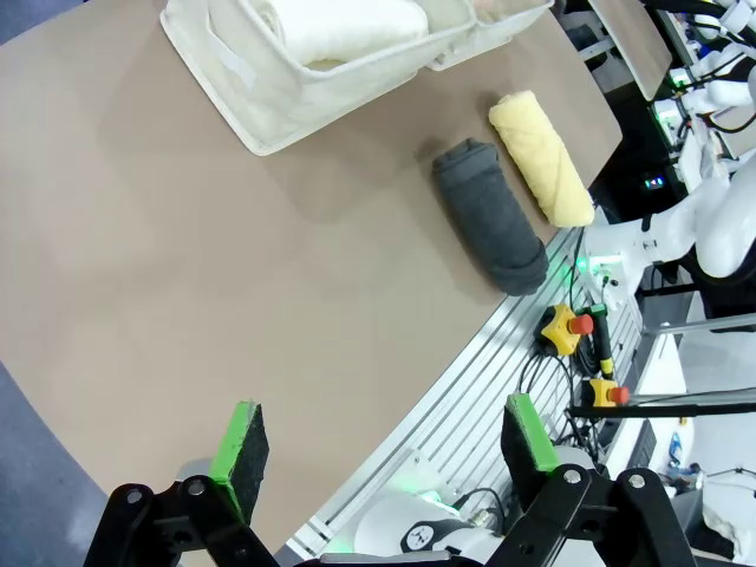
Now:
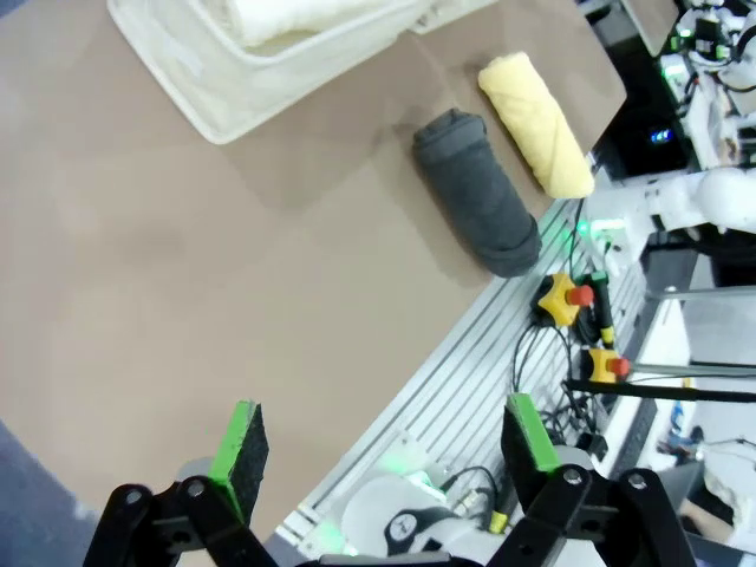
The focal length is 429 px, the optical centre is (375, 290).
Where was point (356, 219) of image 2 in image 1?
[381, 234]
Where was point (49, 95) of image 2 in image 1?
[101, 93]
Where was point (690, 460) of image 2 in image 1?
[689, 489]
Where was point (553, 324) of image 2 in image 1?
[555, 353]
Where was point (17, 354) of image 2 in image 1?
[48, 335]
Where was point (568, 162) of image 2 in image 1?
[571, 191]
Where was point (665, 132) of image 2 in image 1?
[658, 179]
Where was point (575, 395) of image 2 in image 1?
[578, 423]
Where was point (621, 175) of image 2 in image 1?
[616, 221]
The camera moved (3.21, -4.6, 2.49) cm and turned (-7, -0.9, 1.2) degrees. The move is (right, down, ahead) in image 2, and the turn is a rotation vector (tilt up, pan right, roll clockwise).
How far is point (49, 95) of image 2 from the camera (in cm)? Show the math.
Same point in image 1: (101, 93)
Lens distortion: too large to triangulate
Depth by eye ≈ 27.9 cm
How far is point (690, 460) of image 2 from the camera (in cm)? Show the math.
Same point in image 1: (689, 489)
Lens distortion: too large to triangulate
Depth by eye ≈ 90.7 cm
